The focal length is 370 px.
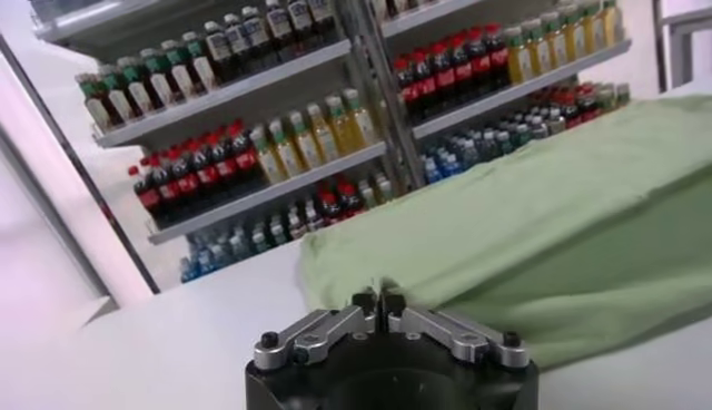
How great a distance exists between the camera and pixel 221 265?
1.352 metres

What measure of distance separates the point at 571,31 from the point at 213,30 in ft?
4.098

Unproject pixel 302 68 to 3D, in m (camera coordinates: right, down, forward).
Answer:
(-0.179, -0.469, 1.211)

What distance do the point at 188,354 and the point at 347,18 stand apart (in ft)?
3.609

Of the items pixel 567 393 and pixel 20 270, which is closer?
pixel 567 393

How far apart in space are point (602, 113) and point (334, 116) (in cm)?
103.5

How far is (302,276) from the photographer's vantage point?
16.06 inches

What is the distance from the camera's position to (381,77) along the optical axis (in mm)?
1163

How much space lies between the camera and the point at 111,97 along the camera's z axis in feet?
3.864

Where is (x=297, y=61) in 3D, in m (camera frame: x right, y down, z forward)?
(-0.192, -0.487, 1.199)

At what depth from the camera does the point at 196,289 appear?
0.485 metres

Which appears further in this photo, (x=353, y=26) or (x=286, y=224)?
(x=286, y=224)

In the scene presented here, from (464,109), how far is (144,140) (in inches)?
50.15

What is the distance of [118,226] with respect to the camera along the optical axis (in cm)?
117.6

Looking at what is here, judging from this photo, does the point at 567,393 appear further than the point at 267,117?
No

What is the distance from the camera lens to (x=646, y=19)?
4.212ft

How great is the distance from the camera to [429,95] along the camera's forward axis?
4.310 feet

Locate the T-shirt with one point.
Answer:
(534, 211)
